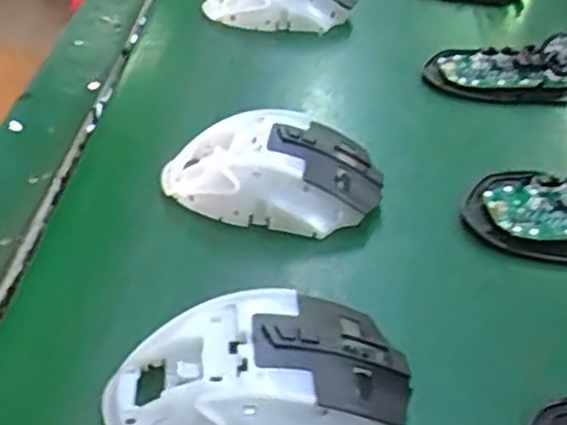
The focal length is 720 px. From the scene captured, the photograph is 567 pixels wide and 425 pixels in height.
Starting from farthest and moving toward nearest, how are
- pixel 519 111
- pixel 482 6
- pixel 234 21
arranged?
pixel 482 6, pixel 234 21, pixel 519 111

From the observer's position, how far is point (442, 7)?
1.987ft

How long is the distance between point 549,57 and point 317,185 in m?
0.245

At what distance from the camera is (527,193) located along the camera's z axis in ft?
1.272

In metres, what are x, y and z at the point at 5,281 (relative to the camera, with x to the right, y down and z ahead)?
(-0.130, 0.032, 0.337)

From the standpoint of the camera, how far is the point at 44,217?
379mm

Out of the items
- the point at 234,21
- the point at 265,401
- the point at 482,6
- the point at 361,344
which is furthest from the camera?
the point at 482,6

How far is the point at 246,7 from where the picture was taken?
53.9 centimetres

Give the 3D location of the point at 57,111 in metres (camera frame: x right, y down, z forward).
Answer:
(-0.142, -0.064, 0.457)

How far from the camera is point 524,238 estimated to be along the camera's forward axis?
0.365 m

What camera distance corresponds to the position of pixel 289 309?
282 mm

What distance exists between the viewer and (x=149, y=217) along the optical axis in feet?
1.269

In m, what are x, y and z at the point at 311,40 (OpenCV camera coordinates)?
(0.021, -0.130, 0.546)

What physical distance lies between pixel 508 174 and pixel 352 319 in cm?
16.5

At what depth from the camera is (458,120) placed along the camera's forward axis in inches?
18.48

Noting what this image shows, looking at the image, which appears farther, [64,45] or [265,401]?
[64,45]

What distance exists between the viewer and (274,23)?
0.541 meters

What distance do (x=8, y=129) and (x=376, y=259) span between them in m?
0.232

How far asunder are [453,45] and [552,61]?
71mm

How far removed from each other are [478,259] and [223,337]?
15.0cm

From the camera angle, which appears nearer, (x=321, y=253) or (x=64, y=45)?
(x=321, y=253)

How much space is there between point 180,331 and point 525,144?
0.261m
